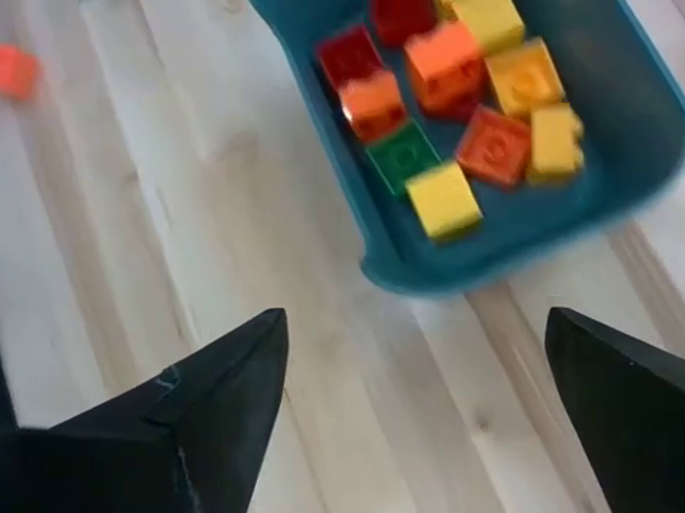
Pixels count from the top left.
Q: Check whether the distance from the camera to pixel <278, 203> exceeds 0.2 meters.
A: yep
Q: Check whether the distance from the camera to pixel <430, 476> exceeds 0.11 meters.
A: yep
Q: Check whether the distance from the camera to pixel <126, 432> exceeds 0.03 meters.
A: yep
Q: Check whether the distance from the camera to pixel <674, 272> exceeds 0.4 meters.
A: nope
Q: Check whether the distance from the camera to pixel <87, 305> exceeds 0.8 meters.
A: nope
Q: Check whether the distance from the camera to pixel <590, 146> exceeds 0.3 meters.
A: nope
